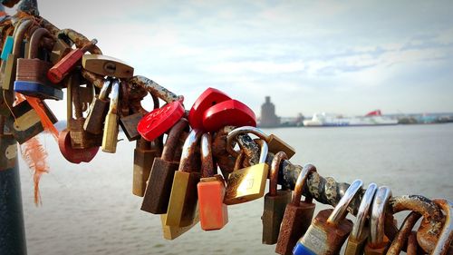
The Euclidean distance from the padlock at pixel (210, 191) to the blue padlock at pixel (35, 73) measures 0.215 m.
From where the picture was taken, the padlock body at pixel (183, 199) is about 0.410 m away.
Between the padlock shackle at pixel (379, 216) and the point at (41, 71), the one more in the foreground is the padlock shackle at pixel (379, 216).
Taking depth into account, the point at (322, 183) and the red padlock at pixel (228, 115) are 0.086 m apart.
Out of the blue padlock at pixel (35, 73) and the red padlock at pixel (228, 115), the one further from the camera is the blue padlock.
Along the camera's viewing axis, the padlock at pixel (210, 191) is 0.390 m out.
